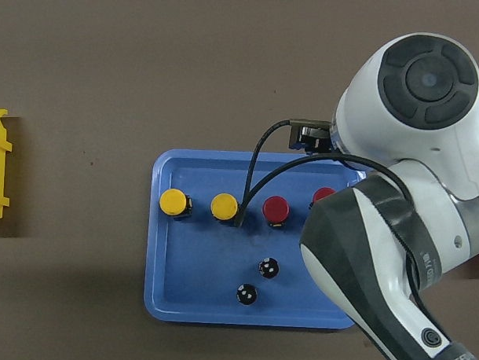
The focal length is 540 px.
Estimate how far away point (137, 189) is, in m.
0.86
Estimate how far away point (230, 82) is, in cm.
88.1
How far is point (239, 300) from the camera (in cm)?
79.9
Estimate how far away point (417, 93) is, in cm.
37.1
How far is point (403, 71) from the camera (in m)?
0.38
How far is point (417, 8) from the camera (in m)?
0.89
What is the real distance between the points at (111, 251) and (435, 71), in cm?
62.2
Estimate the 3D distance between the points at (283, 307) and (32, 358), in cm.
39.3
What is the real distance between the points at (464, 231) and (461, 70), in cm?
11.8
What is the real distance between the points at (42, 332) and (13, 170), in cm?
26.1
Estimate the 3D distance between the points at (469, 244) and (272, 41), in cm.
58.5
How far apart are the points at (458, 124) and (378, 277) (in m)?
0.12
